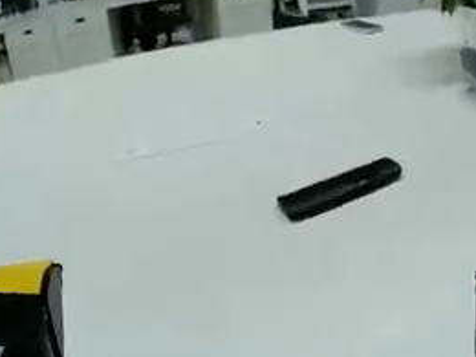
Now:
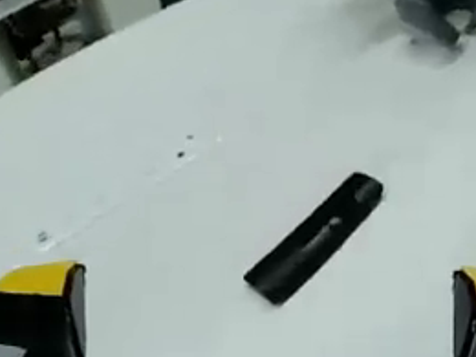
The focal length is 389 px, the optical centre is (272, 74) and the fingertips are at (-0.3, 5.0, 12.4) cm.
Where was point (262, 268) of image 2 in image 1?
[294, 196]
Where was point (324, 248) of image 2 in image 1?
[347, 195]
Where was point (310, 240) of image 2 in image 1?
[337, 188]
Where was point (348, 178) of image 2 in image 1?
[379, 160]
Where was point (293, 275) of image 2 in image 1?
[318, 206]
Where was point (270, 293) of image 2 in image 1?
[294, 214]
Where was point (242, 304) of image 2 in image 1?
[269, 219]
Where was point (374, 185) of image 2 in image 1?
[396, 169]
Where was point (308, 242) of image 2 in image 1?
[335, 189]
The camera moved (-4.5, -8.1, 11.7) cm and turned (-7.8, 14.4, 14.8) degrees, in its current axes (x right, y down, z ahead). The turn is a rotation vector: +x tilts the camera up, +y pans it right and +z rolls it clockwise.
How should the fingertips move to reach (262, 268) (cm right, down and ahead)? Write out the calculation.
Same point in image 1: (294, 196)
Lens distortion: too large to triangulate
Depth by eye ≈ 29.2 cm
Right of the camera ≈ -0.8 cm
Down from the camera ≈ 15.9 cm
From the fingertips = (right, down, depth) - fingertips = (-0.8, 15.9, 29.2) - (-0.3, 5.0, 12.4) = (-0.5, 10.9, 16.8) cm
Between the fingers? no
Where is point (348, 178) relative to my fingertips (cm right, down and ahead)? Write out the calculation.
Same point in image 1: (379, 160)
Lens distortion: small
Without the rotation = (379, 160) rotated by (7.8, -14.4, -14.8) degrees = (289, 88)
Disparity in y = 88 - 178 = -90 px
Pixels from centre = 88 - 74 = 14 px
Depth = (focal length × move down - pixels from centre × move ahead) / disparity = (389 × (-8.1) - 14 × 11.7) / (-90) = (-3150.9 - 163.8) / (-90) = -3314.7 / (-90) = 36.8 cm
Right of the camera ≈ 7.5 cm
Down from the camera ≈ 10.2 cm
From the fingertips = (right, down, depth) - fingertips = (7.5, 10.2, 36.8) - (-0.3, 5.0, 12.4) = (7.8, 5.2, 24.4) cm
Between the fingers? no
